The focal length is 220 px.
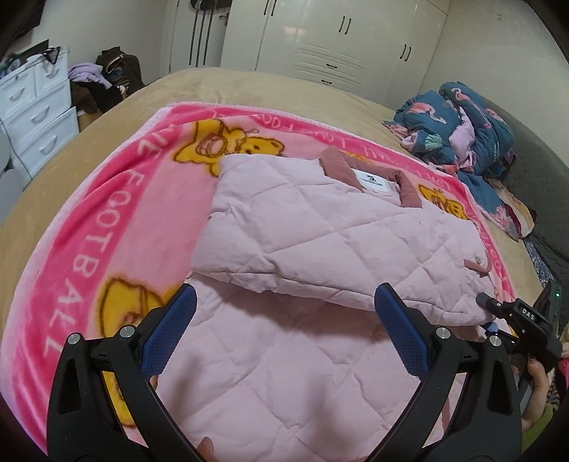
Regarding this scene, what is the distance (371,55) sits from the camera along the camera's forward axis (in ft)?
5.78

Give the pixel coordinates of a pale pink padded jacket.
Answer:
(320, 227)

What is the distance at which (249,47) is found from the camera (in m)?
1.70

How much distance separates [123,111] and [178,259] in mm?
624

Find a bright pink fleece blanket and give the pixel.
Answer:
(82, 249)

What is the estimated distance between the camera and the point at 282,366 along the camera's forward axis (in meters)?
0.16

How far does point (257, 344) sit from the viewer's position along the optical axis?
0.559ft

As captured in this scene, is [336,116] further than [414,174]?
Yes

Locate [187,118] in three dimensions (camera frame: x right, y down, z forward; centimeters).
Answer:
(-22.7, -25.5, 43.6)

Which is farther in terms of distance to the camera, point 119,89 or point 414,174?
point 119,89

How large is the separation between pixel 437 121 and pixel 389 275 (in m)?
0.94

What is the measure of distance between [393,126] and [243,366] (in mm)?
1152

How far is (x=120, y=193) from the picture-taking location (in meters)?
0.27

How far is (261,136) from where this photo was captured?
0.47 meters

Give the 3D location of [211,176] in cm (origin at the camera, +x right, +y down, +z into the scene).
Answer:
(-12.0, -8.4, 34.5)

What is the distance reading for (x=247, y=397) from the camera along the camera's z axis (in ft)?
0.44

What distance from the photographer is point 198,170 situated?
345 mm

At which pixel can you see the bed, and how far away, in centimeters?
[249,85], 87.8 centimeters

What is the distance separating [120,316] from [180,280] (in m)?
0.08
